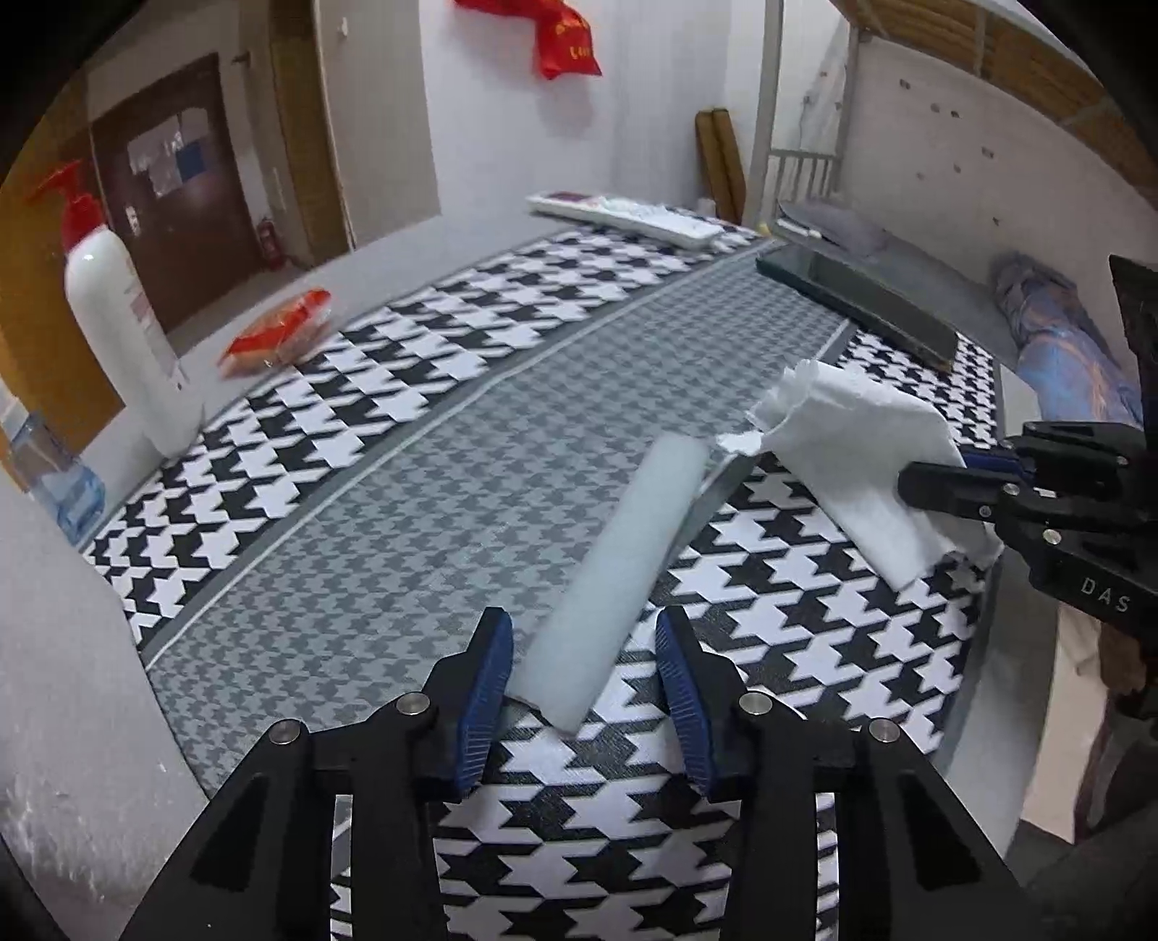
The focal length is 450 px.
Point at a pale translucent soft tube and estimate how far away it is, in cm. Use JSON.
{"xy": [564, 668], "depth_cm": 11.3}
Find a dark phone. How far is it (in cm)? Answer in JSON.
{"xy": [818, 276], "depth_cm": 26.5}
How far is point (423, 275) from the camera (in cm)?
28.3
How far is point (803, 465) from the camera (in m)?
0.148
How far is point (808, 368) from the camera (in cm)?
12.2
